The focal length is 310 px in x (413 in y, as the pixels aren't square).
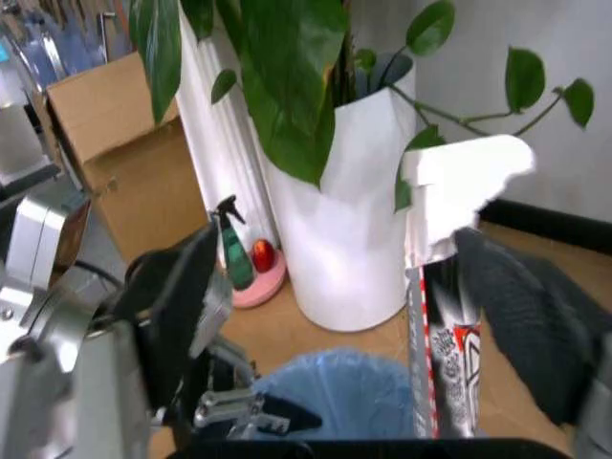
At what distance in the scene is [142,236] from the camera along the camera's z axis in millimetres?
1015

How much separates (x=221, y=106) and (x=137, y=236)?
43.8 centimetres

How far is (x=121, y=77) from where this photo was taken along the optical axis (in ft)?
2.846

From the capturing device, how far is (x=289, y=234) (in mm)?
712

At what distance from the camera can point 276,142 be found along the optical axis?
1.608 feet

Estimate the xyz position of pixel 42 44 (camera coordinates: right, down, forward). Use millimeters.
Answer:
(-1031, -557, 1214)

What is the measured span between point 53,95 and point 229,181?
0.475m

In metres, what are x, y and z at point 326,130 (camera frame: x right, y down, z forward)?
(0.034, -0.108, 0.439)

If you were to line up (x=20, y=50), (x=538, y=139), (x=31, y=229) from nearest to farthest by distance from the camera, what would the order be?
(x=31, y=229) < (x=538, y=139) < (x=20, y=50)

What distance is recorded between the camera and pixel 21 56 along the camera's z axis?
3.885ft

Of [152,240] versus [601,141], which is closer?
[601,141]

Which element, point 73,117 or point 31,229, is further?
point 73,117

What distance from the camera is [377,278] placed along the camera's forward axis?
69.0 cm

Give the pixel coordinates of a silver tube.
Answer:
(448, 330)

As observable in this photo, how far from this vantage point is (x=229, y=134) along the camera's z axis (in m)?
0.894

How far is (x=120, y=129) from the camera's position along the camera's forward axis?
0.881 metres

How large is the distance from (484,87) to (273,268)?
69.6 cm

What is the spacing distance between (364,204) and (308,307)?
275mm
